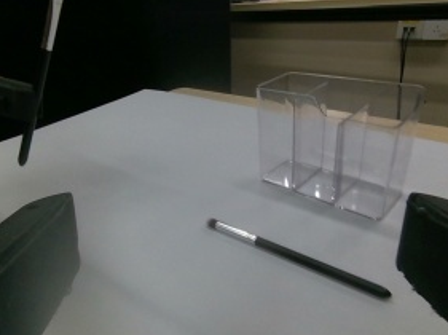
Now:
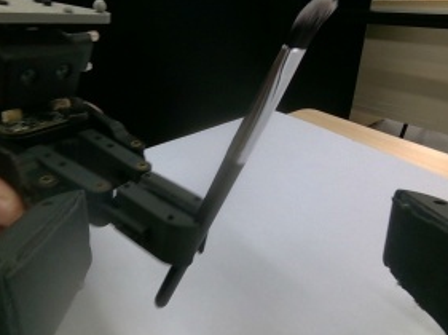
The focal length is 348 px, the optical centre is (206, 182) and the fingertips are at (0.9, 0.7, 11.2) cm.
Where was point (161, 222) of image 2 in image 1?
[12, 91]
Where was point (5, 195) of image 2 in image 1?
out of view
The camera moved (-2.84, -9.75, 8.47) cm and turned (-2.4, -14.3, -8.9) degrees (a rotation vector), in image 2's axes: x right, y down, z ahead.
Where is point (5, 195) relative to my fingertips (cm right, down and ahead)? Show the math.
Same point in image 1: out of view, so can't triangulate
Depth ≈ 15.5 cm
Right of the camera = (x − centre x) × depth ÷ focal length = (5 − 206) × 15.5 ÷ 348 = -9.0 cm
Down from the camera = (y − centre y) × depth ÷ focal length = (195 − 182) × 15.5 ÷ 348 = 0.6 cm
Offset = (right, down, depth) − fingertips = (-9.0, 0.6, 15.5) − (0.9, 0.7, 11.2) = (-9.9, -0.1, 4.3) cm
Between the fingers? no
